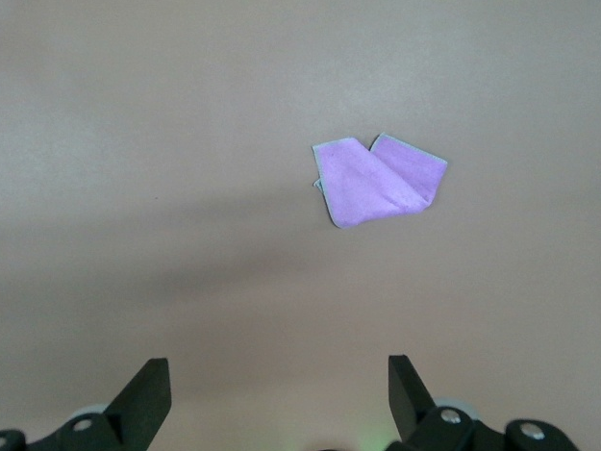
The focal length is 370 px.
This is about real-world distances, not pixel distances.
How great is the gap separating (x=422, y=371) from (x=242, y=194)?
17.23 inches

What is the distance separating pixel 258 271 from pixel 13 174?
421 millimetres

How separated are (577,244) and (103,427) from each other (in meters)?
0.700

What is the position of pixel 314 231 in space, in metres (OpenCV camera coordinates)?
(0.023, 0.009, 0.602)

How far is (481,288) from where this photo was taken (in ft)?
2.010

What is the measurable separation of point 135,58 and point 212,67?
117 millimetres

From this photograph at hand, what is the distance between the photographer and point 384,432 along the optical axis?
68.1cm

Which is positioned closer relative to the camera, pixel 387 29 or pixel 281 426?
pixel 387 29

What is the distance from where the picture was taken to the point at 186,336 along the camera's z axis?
65.0cm

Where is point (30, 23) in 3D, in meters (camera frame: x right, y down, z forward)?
(-0.396, -0.296, 0.547)

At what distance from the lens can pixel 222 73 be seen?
55.3cm

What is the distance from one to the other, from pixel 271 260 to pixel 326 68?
0.308 meters

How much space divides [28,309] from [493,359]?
2.677 ft

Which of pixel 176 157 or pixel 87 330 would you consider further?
pixel 87 330

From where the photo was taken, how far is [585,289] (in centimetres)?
60.7

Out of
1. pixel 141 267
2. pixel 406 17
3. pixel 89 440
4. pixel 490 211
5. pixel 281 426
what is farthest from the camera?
pixel 281 426

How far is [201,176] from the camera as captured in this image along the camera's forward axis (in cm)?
58.8

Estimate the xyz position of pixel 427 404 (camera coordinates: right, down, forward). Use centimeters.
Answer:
(3.9, 5.5, 11.4)

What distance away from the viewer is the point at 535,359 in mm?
637

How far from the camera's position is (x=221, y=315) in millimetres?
639

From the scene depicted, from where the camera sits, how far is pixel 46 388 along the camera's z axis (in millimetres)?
680

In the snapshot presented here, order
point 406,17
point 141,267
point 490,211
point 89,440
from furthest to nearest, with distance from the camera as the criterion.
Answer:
point 141,267
point 490,211
point 406,17
point 89,440

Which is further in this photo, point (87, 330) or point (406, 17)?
point (87, 330)
